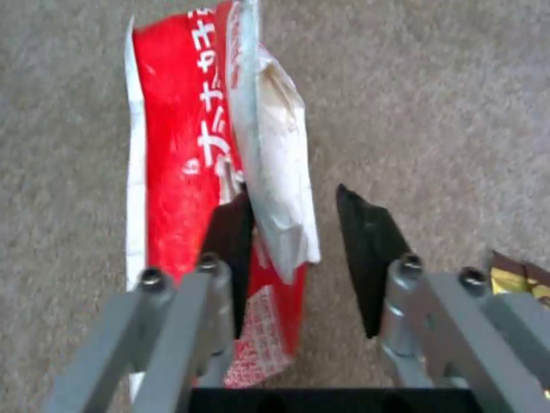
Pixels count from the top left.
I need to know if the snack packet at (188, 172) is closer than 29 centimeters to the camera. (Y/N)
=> Y
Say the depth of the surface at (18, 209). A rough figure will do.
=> 14 centimeters
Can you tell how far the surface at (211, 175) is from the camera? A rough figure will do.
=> 15 centimeters
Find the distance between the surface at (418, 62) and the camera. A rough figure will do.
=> 19 centimeters
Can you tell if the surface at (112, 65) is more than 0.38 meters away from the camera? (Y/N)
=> N
